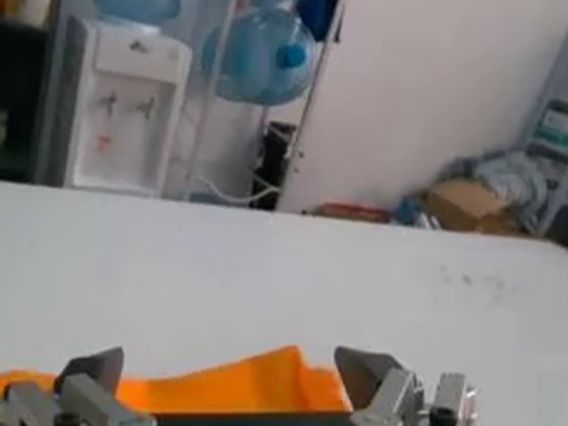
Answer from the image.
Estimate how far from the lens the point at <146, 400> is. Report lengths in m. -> about 0.318 m
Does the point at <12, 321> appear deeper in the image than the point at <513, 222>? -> no
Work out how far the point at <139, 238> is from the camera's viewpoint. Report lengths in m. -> about 0.551 m
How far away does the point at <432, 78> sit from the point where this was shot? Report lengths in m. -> about 2.409 m
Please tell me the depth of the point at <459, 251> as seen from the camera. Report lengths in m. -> about 0.825 m
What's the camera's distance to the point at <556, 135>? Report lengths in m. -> about 2.728 m
